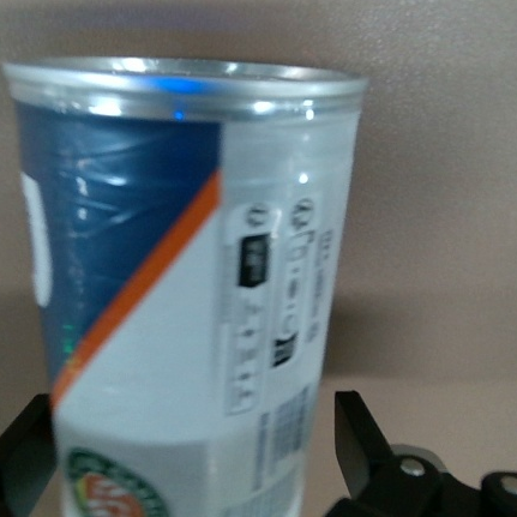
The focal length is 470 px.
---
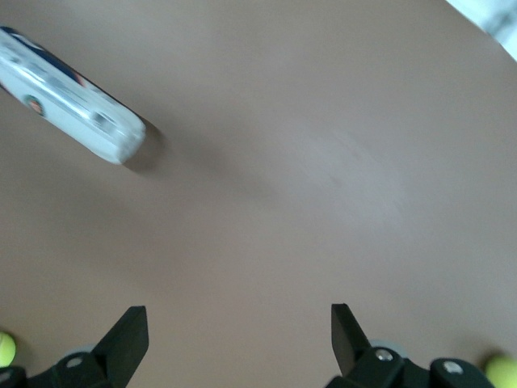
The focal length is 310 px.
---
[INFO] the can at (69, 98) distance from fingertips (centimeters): 37
